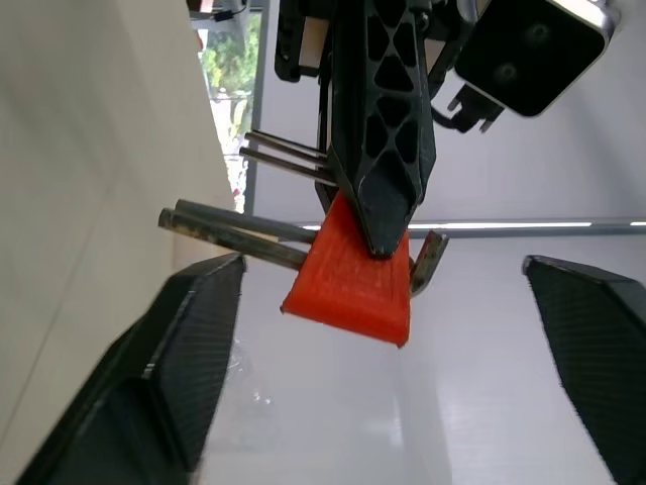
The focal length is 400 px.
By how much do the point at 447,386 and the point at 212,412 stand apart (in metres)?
0.795

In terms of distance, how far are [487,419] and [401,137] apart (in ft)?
2.620

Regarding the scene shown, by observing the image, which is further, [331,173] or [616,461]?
[331,173]

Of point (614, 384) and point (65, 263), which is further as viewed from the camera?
point (65, 263)

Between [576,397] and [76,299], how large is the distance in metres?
0.309

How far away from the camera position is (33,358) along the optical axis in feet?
0.782

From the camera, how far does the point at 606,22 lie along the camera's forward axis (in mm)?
130

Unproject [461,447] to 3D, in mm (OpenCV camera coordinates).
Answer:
(258, 375, 716)

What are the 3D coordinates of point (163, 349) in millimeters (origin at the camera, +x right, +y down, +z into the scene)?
(-24, 17, 61)

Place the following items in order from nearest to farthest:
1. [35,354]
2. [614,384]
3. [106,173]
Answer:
[614,384], [35,354], [106,173]

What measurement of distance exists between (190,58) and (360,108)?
0.651m

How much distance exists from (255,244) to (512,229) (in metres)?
1.018

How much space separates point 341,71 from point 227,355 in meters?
0.077

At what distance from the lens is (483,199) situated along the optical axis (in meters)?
1.031

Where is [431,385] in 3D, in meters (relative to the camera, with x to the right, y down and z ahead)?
(0.220, 0.284, 0.780)

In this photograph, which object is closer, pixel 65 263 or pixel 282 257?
pixel 282 257

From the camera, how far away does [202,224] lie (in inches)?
4.03

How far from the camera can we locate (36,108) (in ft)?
0.843

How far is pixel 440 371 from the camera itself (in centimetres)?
79.5

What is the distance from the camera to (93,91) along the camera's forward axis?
1.094 feet

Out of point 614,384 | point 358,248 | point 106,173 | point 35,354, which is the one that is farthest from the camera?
point 106,173

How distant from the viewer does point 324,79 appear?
0.434ft

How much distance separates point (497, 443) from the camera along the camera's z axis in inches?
28.37
